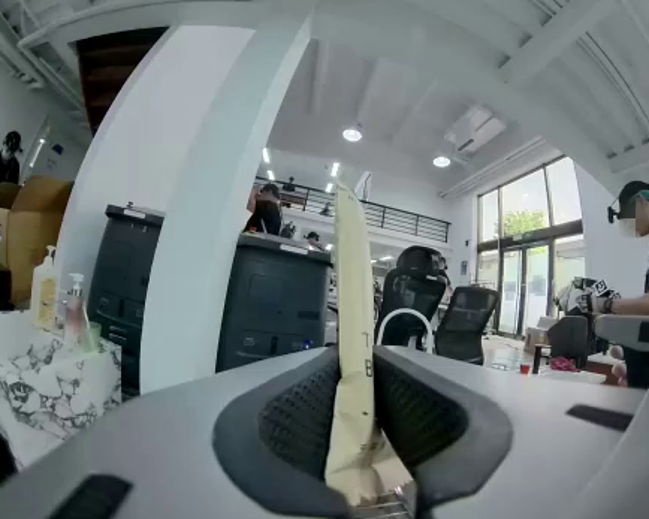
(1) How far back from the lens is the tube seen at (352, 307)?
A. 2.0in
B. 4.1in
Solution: B
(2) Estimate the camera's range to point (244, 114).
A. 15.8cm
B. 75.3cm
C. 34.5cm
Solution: B
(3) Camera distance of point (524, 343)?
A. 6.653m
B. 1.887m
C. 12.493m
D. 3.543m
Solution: D
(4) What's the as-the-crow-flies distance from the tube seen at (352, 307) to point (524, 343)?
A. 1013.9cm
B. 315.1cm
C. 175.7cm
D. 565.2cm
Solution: D
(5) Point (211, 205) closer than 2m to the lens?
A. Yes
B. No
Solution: A
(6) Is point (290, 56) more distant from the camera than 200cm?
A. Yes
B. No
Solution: B
